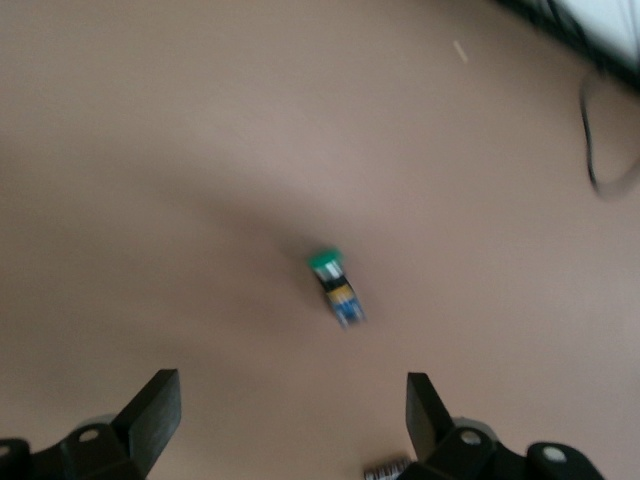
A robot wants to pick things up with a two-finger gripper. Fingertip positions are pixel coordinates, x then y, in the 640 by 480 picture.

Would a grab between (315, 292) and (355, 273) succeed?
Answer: Yes

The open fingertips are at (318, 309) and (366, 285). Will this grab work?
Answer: Yes

